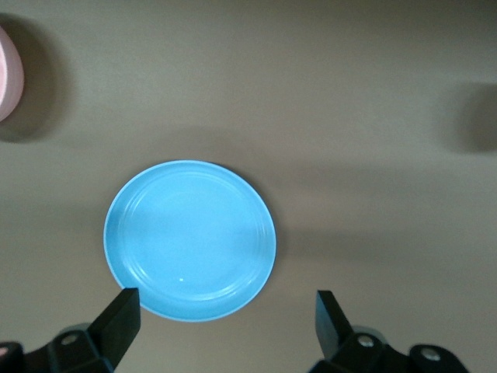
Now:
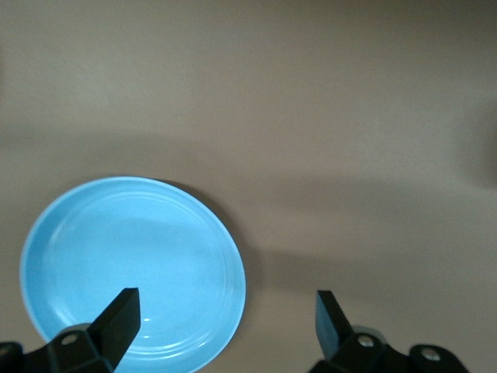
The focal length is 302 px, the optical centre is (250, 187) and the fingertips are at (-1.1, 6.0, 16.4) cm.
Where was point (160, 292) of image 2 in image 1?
[206, 251]
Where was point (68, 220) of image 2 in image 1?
[136, 197]
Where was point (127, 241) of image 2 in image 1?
[181, 211]
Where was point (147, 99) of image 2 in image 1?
[190, 98]
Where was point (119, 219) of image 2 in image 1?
[174, 194]
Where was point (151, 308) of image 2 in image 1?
[199, 263]
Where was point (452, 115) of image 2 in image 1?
[429, 96]
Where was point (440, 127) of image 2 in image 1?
[420, 107]
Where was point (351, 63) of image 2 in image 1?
[348, 60]
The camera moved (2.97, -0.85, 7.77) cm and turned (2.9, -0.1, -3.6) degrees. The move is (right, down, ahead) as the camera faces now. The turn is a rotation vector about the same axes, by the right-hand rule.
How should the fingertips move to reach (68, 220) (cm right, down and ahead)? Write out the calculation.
Same point in image 1: (136, 197)
Lens distortion: small
Corrected for the turn = (136, 197) rotated by (-2.9, 0.1, 3.6) degrees = (135, 205)
Parallax in x = 135 - 68 = 67 px
Pixels from centre = 135 - 250 = -115 px
Depth = (focal length * move right - pixels from centre * move ahead) / parallax = (302 * 2.97 - (-115) * 7.77) / 67 = (896.94 - (-893.55)) / 67 = 1790.49 / 67 = 26.7 cm
Right of the camera: about -16.3 cm
Down from the camera: about 2.9 cm
From the fingertips = (right, down, depth) - fingertips = (-16.3, 2.9, 26.7) - (-1.1, 6.0, 16.4) = (-15.2, -3.1, 10.3) cm
Between the fingers? no
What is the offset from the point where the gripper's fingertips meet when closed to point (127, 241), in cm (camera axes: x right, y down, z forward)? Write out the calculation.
Same point in image 1: (181, 211)
Lens distortion: small
Corrected for the turn = (181, 211) rotated by (-2.9, 0.1, 3.6) degrees = (179, 222)
Parallax in x = 179 - 127 = 52 px
Pixels from centre = 179 - 250 = -71 px
Depth = (focal length * move right - pixels from centre * move ahead) / parallax = (302 * 2.97 - (-71) * 7.77) / 52 = (896.94 - (-551.67)) / 52 = 1448.61 / 52 = 27.9 cm
Right of the camera = (x - centre x) * depth / focal length = (127 - 250) * 27.9 / 302 = -11.4 cm
Down from the camera = (y - centre y) * depth / focal length = (241 - 187) * 27.9 / 302 = 5.0 cm
From the fingertips = (right, down, depth) - fingertips = (-11.4, 5.0, 27.9) - (-1.1, 6.0, 16.4) = (-10.3, -1.0, 11.5) cm
Between the fingers? no
